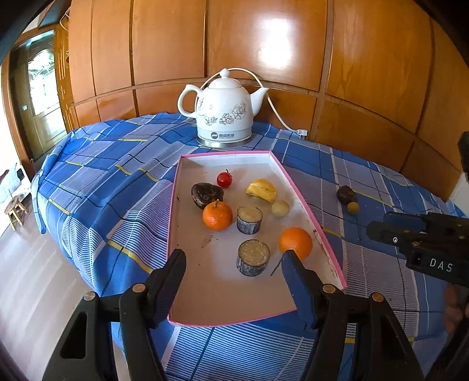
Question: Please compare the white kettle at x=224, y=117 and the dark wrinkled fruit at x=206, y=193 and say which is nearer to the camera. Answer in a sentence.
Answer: It looks like the dark wrinkled fruit is nearer.

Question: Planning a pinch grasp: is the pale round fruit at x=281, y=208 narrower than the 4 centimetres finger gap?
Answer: Yes.

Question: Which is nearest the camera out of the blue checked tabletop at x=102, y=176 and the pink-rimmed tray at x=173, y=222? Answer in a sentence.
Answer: The pink-rimmed tray is closer to the camera.

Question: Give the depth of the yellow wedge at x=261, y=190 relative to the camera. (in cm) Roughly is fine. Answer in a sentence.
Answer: I'd say 27 centimetres.

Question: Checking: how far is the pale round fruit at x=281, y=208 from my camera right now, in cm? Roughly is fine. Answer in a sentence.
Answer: That's 25 centimetres.

